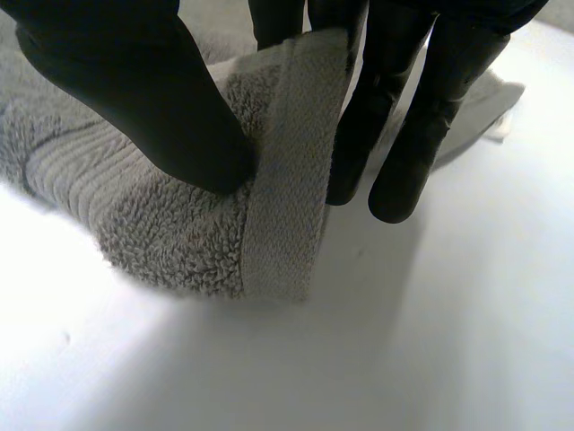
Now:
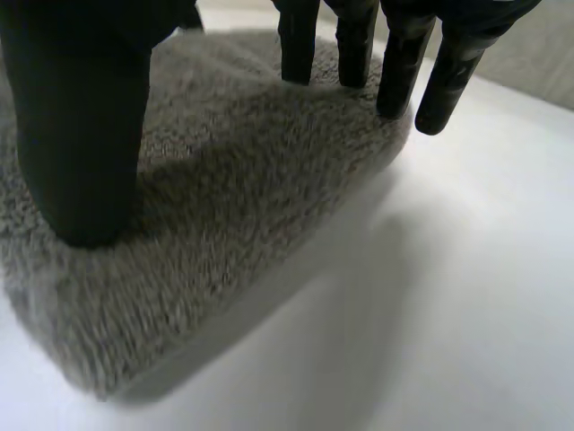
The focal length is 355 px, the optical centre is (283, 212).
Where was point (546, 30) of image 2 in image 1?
out of view
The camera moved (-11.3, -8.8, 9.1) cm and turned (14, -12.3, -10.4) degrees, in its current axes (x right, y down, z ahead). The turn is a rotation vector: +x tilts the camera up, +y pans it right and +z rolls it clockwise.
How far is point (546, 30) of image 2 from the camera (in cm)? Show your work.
Match in image 1: out of view, so can't triangulate
Estimated depth ≈ 50.6 cm
